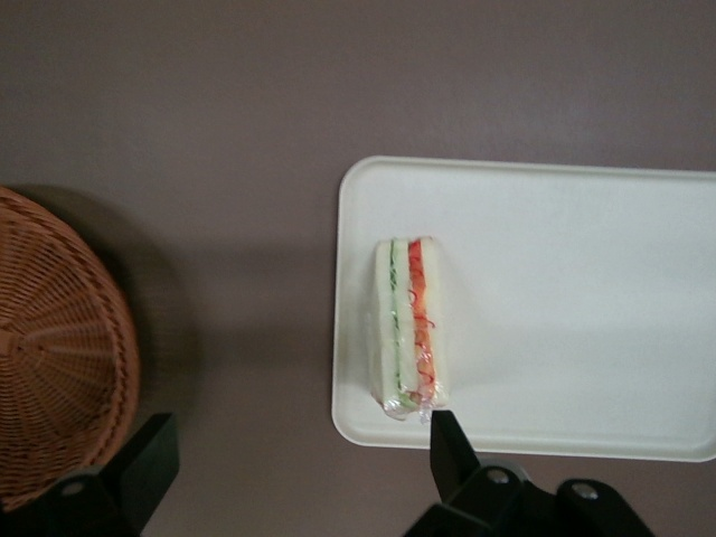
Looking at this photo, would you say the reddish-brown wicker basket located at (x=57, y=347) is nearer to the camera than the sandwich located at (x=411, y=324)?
no
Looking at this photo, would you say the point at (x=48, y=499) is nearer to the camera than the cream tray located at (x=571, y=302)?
yes
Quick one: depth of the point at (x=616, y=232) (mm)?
375 mm
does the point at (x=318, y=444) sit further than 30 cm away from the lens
yes
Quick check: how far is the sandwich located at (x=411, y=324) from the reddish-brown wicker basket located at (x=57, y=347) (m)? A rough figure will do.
0.32 m
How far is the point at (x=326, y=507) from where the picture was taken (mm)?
437 mm
